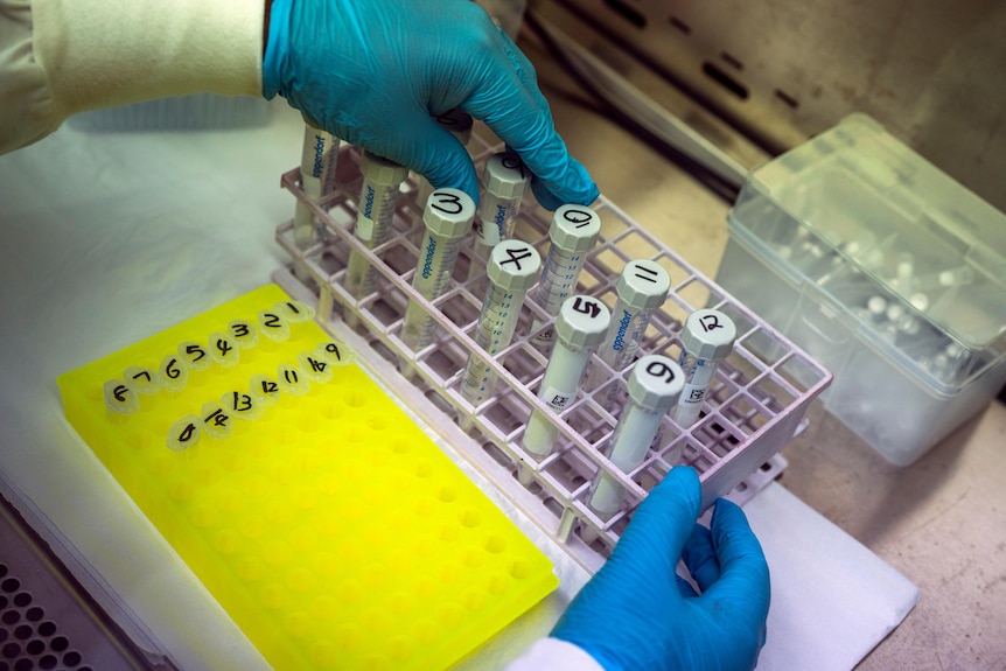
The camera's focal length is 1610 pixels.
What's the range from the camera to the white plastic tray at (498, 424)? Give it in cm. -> 74.9 centimetres
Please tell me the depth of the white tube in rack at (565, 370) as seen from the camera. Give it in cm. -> 67.6 centimetres
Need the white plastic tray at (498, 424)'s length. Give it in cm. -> 25.6 centimetres
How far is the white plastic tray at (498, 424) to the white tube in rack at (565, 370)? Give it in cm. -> 8.2 centimetres
